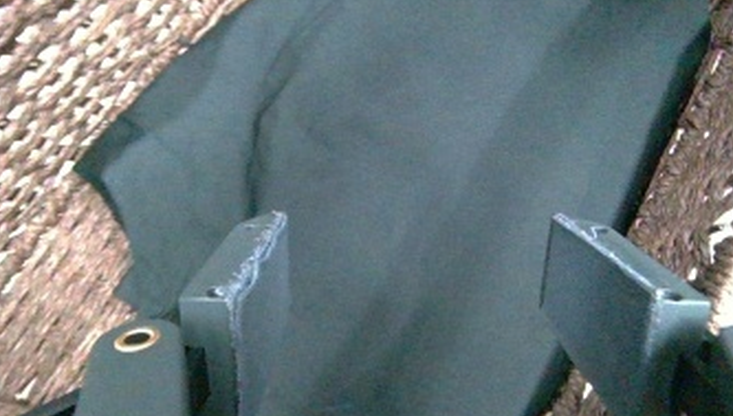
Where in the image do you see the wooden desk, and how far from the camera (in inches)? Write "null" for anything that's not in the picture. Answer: null
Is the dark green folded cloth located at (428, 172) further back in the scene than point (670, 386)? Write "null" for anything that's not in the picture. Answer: Yes
